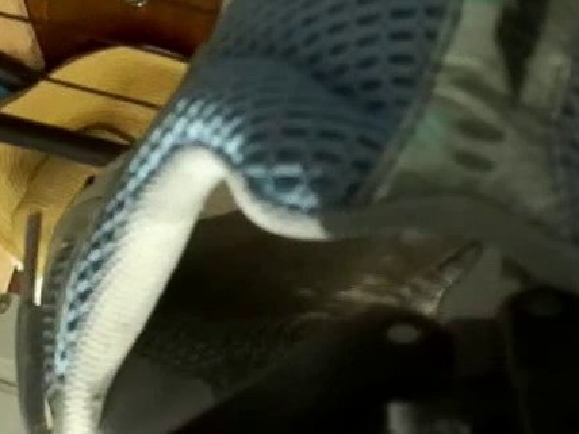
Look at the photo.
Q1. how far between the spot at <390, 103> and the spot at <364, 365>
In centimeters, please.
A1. 3.9 cm

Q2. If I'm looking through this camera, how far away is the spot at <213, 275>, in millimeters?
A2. 181 mm

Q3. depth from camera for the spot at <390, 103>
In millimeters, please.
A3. 136 mm

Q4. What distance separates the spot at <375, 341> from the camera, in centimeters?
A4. 11.8 cm

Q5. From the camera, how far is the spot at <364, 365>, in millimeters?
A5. 114 mm

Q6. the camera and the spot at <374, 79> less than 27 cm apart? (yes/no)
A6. yes

